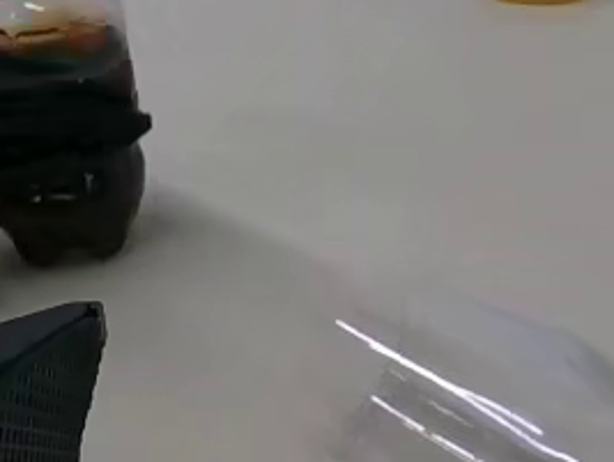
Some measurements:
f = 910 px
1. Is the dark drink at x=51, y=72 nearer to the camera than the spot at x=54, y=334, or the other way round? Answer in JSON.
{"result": "spot at x=54, y=334"}
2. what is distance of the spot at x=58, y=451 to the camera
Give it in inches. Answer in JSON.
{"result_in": 3.4}
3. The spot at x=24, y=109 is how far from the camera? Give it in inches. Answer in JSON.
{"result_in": 12.9}
